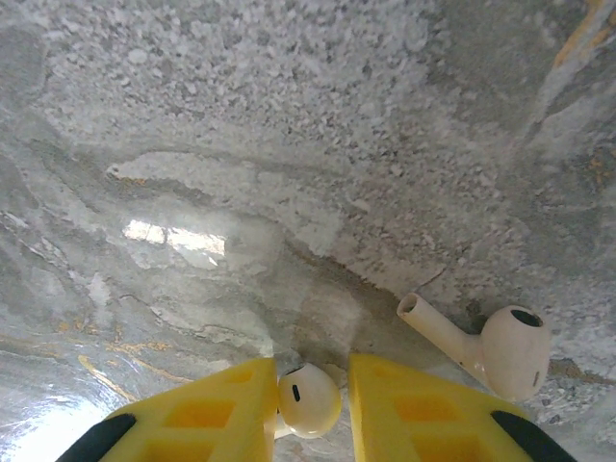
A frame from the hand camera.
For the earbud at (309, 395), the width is 1.5 cm.
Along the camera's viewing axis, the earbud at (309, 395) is 8.5 cm out.
